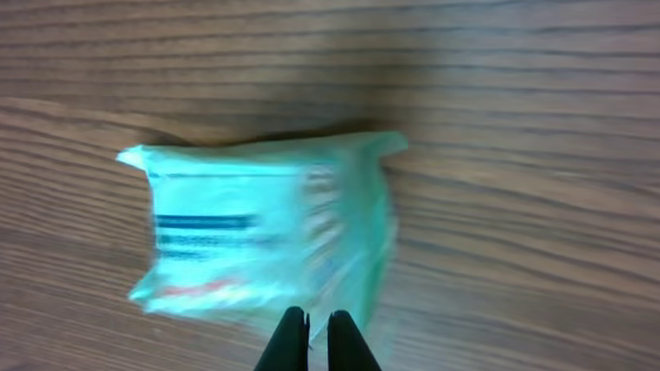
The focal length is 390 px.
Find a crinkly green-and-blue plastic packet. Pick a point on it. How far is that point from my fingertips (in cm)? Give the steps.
Where the fingertips would meet: at (328, 329), depth: about 9.5 cm
Crinkly green-and-blue plastic packet: at (276, 221), depth: about 15.2 cm
Forward = object depth - fingertip depth = 15.2 - 9.5 = 5.7 cm
Right of the fingertips: about -2.1 cm
Down from the fingertips: about -2.2 cm
Total distance = sqrt(forward^2 + right^2 + down^2) = sqrt(5.7^2 + (-2.1)^2 + (-2.2)^2) = 6.5 cm
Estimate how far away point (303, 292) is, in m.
0.158
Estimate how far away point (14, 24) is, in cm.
17.9
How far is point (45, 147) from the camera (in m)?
0.194
